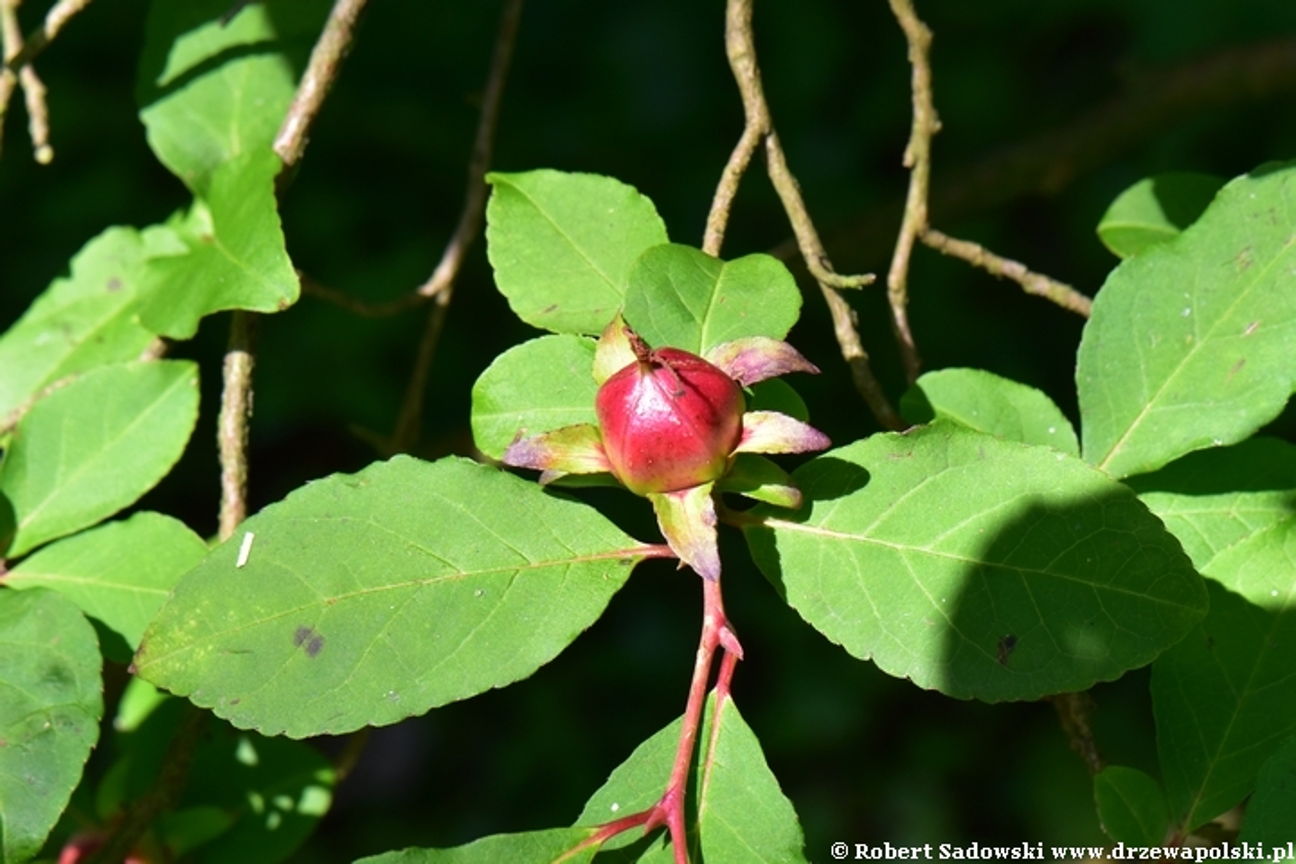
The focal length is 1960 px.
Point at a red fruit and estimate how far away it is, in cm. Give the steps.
Position in the image: (668, 420)
Endpoints: (627, 486), (706, 362)
Size in the image = sqrt((706 - 627)^2 + (486 - 362)^2) = 147 px
Real size: about 1.9 cm
Distance = focal length * real size / size in the image = 1960 * 1.9 / 147 = 25.3 cm
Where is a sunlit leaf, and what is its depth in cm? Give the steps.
Position in the image: (384, 598)
Endpoints: (135, 659), (647, 548)
Size in the image = sqrt((647 - 135)^2 + (659 - 548)^2) = 524 px
Real size: about 6.9 cm
Distance = focal length * real size / size in the image = 1960 * 6.9 / 524 = 25.8 cm
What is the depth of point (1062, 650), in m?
0.252
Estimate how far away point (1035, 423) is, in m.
0.290
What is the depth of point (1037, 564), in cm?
25.4
